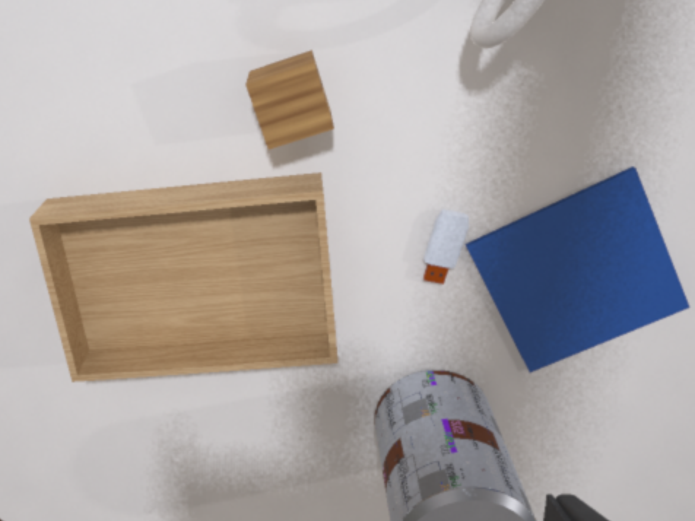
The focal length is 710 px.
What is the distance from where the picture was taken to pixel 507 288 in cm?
43.9

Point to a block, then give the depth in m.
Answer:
[289, 99], 0.348 m

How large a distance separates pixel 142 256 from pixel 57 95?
0.344 feet

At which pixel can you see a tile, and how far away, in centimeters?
(580,270), 43.7 centimeters

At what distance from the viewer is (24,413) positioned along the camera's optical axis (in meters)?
0.46

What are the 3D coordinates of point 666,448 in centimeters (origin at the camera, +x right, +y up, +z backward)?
(20.7, -12.3, -50.5)

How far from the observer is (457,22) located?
1.221 feet

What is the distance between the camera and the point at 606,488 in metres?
0.52

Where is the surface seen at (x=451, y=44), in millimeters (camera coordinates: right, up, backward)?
(54, 113, -377)

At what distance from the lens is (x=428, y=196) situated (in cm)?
41.4

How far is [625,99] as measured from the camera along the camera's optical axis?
397 mm

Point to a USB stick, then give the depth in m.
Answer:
(444, 244), 0.418 m

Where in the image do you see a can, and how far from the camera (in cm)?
[451, 482], 37.4 cm

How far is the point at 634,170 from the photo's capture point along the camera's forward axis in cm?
41.2

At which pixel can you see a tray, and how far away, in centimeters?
(190, 278), 42.3 centimeters

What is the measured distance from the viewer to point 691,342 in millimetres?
468
